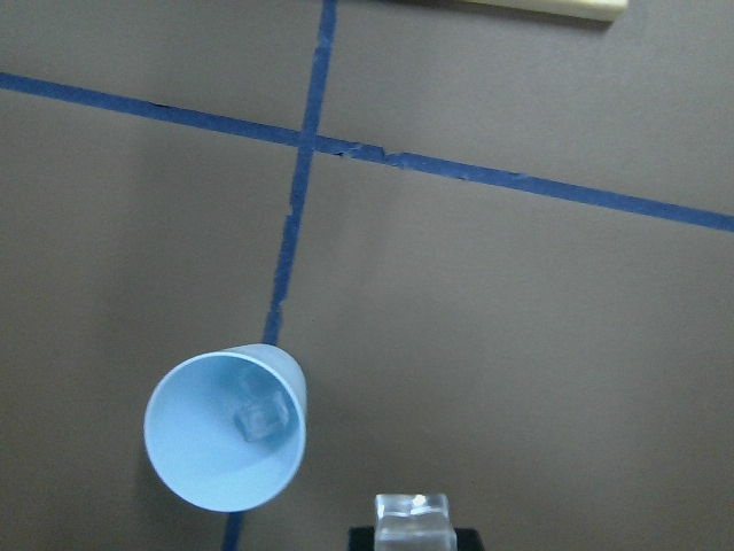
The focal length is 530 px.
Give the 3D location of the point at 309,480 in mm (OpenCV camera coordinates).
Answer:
(-38, 131, 336)

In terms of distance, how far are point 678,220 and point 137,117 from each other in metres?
0.340

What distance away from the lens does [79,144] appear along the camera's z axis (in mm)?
332

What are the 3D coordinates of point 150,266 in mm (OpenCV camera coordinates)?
(-137, -4, 333)

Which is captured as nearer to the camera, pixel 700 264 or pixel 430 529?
pixel 430 529

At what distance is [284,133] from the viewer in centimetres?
32.8

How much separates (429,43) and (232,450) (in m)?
0.270

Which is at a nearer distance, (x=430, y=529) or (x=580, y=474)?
(x=430, y=529)

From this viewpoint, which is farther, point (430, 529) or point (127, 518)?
point (127, 518)

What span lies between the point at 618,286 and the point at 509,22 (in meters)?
0.174

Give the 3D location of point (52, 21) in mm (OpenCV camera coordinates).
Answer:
(-197, -158, 329)

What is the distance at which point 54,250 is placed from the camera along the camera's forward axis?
0.334 m

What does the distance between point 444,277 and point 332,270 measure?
0.230ft

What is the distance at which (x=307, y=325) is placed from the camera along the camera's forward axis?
332 mm

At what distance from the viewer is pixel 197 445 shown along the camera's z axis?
292mm

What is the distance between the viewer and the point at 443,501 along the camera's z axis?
168 mm

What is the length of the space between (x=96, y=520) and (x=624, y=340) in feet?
1.159

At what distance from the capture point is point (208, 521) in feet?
1.110

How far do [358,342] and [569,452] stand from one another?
0.148 m

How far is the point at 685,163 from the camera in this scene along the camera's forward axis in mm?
322

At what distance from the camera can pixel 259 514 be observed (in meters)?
0.337
